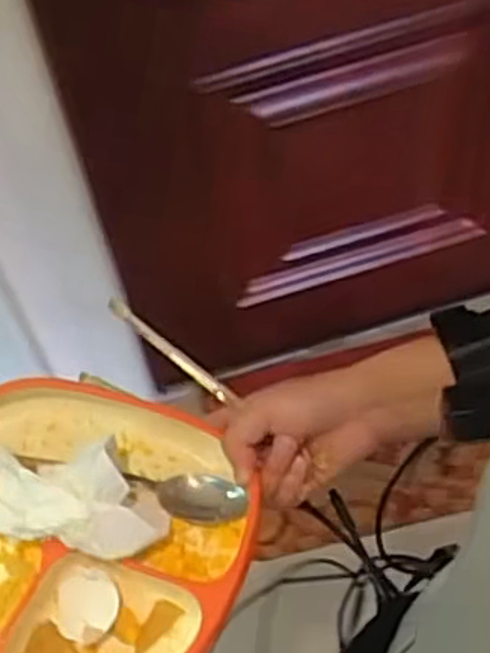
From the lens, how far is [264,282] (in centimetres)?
156.5

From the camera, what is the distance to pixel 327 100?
1.27m

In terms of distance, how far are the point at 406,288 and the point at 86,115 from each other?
0.70 metres

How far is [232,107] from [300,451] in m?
0.87

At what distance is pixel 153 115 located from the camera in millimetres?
1287

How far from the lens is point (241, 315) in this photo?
5.333 ft

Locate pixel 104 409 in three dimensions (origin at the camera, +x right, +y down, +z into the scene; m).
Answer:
(-0.091, 0.055, 0.557)

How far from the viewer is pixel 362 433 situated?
0.52 metres

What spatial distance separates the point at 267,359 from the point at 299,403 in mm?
1187

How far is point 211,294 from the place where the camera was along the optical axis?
1.58 meters

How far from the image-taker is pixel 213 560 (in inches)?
20.04

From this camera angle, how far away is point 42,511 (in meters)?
0.47

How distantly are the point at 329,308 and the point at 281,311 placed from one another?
0.309ft

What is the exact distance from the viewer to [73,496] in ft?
1.53

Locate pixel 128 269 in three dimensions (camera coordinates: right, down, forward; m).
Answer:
(-0.197, -0.093, 1.476)

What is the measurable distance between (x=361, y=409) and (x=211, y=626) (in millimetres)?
153

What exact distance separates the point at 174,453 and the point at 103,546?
9.3 centimetres

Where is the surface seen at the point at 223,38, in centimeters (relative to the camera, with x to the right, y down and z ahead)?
(-3.0, -36.2, 115.0)
